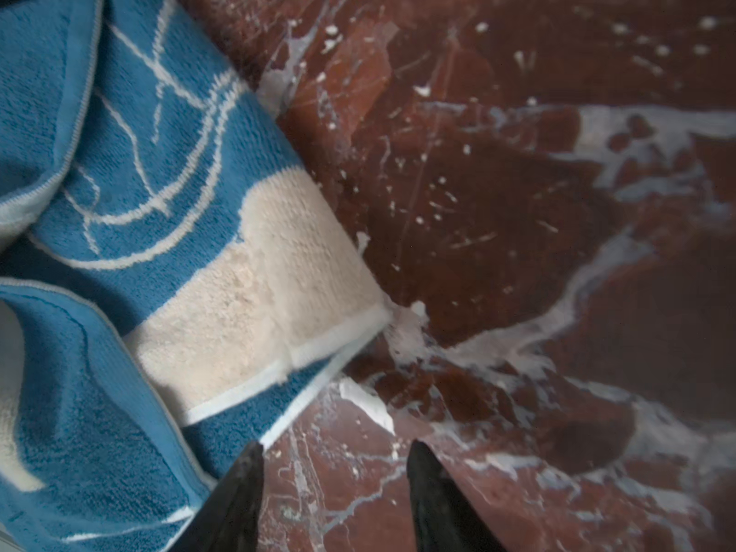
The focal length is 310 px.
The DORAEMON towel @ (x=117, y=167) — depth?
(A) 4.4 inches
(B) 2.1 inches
(A)
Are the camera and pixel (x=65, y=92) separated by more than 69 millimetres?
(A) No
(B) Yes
(B)
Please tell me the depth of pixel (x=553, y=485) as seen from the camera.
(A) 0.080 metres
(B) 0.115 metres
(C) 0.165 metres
(B)
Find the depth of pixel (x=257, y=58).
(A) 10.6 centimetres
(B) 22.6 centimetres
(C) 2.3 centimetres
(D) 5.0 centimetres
(A)
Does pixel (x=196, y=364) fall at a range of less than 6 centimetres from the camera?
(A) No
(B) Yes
(A)
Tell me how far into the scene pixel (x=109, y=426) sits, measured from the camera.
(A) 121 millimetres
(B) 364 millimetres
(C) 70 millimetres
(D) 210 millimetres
(A)
